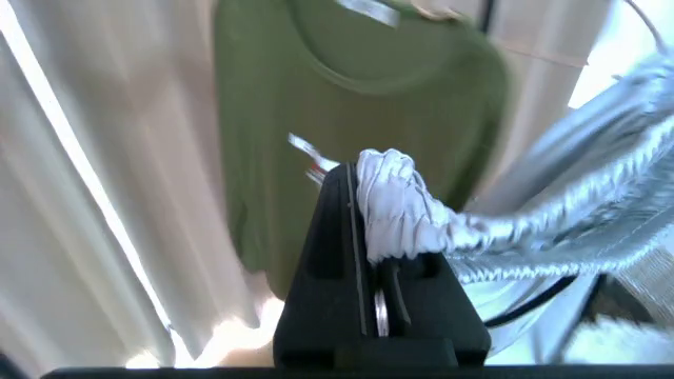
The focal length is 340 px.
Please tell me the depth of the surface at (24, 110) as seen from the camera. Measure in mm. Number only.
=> 509
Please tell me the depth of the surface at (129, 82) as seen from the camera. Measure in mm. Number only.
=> 550
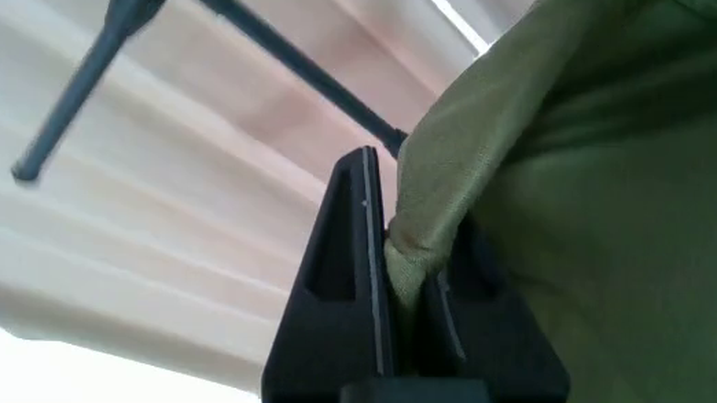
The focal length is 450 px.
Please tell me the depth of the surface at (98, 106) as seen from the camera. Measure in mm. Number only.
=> 664
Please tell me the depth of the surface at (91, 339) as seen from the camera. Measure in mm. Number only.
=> 1082
